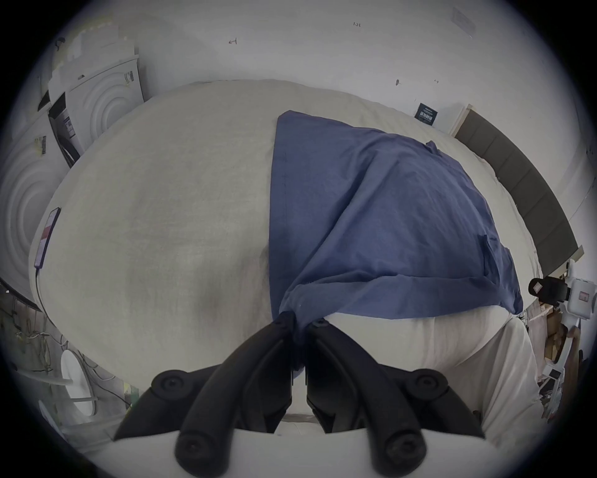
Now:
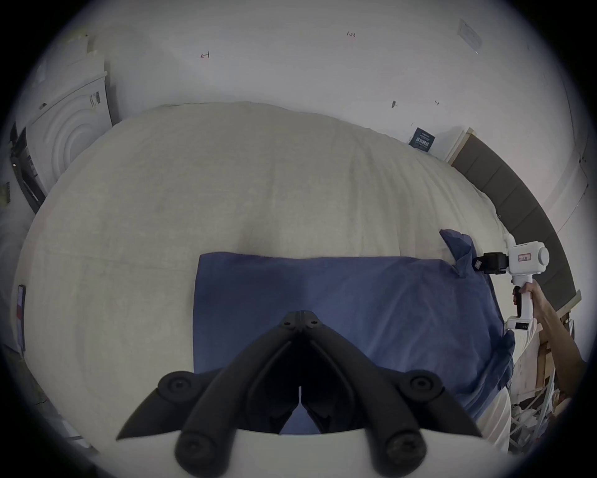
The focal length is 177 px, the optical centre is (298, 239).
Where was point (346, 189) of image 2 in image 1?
[359, 125]
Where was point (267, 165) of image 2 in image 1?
[302, 110]
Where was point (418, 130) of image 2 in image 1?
[421, 105]
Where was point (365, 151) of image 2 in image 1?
[372, 112]
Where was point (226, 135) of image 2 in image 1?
[266, 96]
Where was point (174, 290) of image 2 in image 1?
[250, 152]
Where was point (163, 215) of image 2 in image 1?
[234, 126]
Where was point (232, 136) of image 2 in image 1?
[270, 96]
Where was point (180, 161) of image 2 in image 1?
[236, 106]
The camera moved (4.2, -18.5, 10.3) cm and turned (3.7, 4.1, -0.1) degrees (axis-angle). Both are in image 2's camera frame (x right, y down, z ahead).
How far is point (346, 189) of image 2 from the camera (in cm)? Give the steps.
Match in image 1: (359, 125)
Lens distortion: too large to triangulate
Depth ≈ 32.7 cm
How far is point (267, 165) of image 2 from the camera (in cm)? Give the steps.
Match in image 1: (302, 110)
Lens distortion: too large to triangulate
Depth ≈ 32.1 cm
